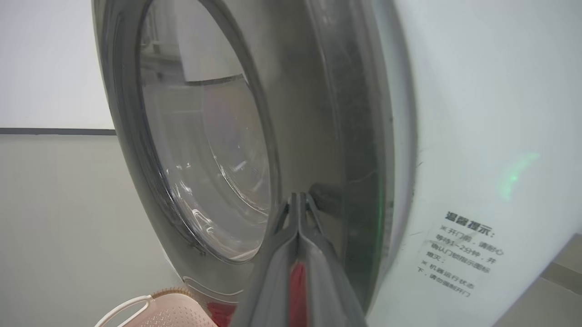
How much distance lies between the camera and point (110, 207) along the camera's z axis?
773 mm

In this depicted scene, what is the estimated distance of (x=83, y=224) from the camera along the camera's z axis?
27.06 inches

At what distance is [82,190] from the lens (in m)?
0.847

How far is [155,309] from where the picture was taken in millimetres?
373

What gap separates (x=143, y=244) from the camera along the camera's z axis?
64.2cm

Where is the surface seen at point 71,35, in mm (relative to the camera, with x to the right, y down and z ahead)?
(-1024, -598, 964)

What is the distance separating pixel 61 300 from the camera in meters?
0.463

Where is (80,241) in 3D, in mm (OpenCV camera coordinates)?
(-619, 230, 622)

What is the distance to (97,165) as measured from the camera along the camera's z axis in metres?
1.032

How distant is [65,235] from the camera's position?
25.08 inches

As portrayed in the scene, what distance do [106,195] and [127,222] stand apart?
8.48 inches

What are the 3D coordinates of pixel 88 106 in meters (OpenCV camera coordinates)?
(-1.047, -0.293, 1.105)

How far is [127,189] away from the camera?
886 mm
